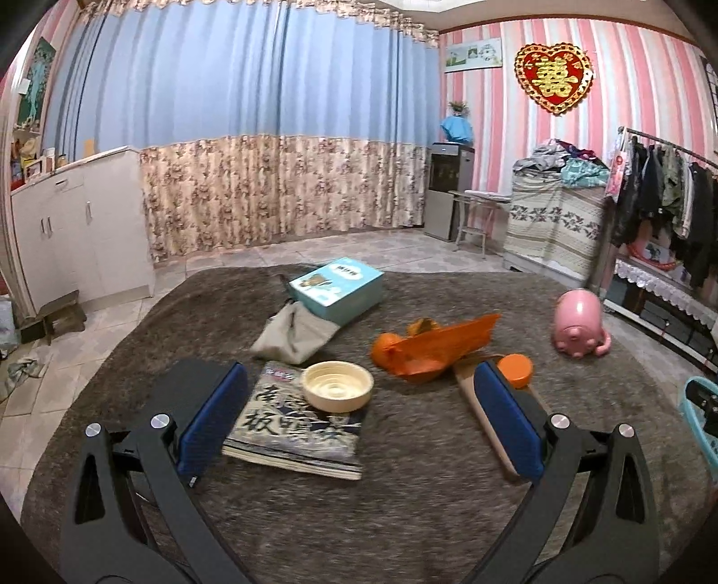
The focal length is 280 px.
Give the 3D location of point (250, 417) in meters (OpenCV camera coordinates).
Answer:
(-0.084, 0.102, 0.187)

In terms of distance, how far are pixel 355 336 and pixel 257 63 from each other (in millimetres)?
2410

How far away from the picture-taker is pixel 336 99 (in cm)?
210.2

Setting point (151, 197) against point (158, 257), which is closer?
point (151, 197)

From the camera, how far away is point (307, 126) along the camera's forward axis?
210.2 centimetres

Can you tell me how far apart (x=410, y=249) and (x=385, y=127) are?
1.282 m

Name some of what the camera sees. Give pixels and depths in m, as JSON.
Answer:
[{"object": "fuzzy brown rug", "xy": [404, 517], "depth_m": 0.135}, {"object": "small cream bowl", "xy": [337, 392], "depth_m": 0.224}, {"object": "pink pig mug", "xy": [579, 321], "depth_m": 0.267}, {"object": "magazine", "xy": [294, 427], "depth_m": 0.185}, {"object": "orange wrapper", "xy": [433, 351], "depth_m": 0.253}]

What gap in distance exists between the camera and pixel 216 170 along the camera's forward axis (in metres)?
1.840

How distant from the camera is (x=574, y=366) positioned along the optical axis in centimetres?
25.9

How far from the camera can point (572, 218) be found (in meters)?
1.499

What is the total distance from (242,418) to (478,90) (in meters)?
3.291

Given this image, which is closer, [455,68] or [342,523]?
[342,523]

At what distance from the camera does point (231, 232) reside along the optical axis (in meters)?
2.116

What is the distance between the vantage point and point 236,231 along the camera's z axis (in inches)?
84.01

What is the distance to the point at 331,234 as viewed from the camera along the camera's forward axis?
2698 mm

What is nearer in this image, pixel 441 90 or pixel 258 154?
pixel 258 154

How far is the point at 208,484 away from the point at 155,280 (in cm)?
195.5

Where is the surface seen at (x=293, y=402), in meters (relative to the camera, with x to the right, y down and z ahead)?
(-0.054, 0.096, 0.211)
